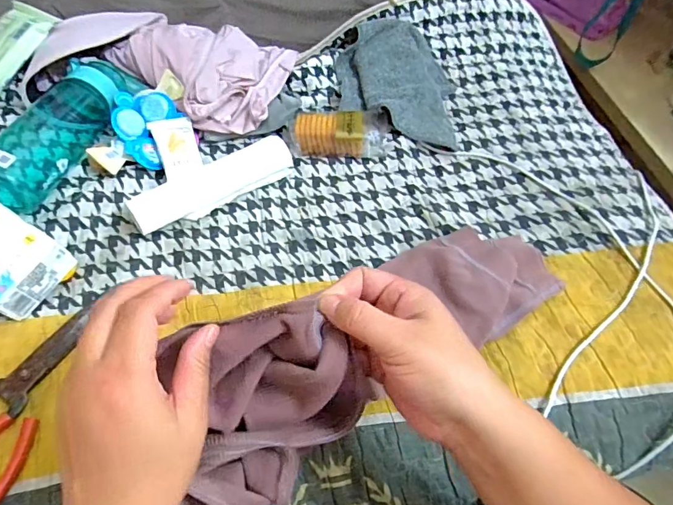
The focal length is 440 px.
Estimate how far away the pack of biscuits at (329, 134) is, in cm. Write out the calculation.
Opposite edges: (282, 132), (389, 132)
Physical size ≈ 13.4 cm
Size in the image = 389 - 282 = 107 px
Depth = focal length × physical size / size in the image = 440 × 13.4 / 107 = 55.1 cm
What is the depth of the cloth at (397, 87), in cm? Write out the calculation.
Opposite edges: (406, 21), (406, 136)
Physical size ≈ 15.7 cm
Size in the image = 136 - 21 = 115 px
Depth = focal length × physical size / size in the image = 440 × 15.7 / 115 = 60.1 cm
